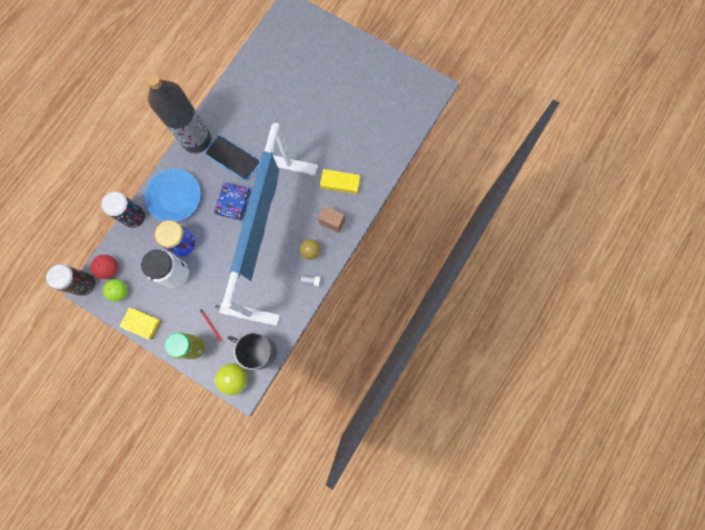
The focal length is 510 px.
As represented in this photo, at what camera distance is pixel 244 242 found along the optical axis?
1170mm

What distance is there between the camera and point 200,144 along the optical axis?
144.3 centimetres

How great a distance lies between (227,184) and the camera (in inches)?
56.45

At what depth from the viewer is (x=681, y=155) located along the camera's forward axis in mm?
2259

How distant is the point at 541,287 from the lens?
215.5 cm

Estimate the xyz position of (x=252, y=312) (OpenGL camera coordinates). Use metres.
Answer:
(-0.268, -0.126, -1.375)

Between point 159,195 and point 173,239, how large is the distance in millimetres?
207

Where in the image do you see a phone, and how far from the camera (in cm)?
[233, 158], 146.7 cm

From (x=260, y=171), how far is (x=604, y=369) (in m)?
1.66

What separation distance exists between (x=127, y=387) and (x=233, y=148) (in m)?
1.20

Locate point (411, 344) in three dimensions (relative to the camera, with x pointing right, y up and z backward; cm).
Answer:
(14.2, -19.2, -123.7)

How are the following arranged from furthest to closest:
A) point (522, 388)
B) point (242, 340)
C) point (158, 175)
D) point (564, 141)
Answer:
1. point (564, 141)
2. point (522, 388)
3. point (158, 175)
4. point (242, 340)

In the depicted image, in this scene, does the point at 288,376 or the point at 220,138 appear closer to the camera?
the point at 220,138

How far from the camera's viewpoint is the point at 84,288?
1.36 meters

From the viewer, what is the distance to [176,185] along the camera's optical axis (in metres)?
1.46

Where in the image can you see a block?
(340,181)

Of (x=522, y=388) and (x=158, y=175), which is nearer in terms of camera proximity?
(x=158, y=175)

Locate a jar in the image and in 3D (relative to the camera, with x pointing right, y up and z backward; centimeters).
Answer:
[185, 345], at (-40.4, -19.5, -124.1)

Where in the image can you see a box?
(331, 219)

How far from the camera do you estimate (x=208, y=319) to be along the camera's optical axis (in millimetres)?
1379

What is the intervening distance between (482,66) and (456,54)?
0.13m
